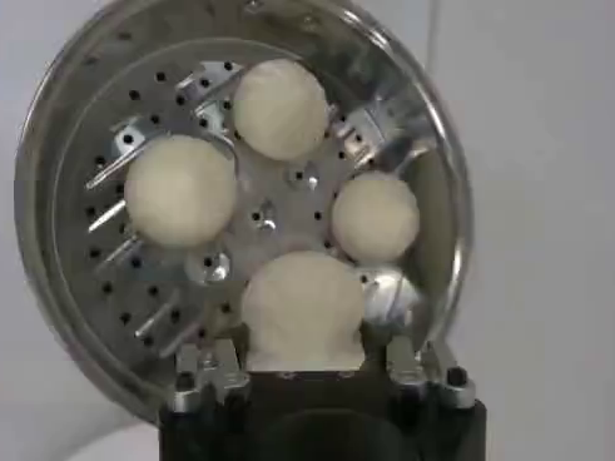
| pixel [98, 100] camera depth | 10.8 inches. |
| depth of pixel [73, 202] | 10.3 inches. |
| depth of pixel [578, 133] | 27.6 inches. |
| estimated depth of pixel [209, 73] | 12.3 inches. |
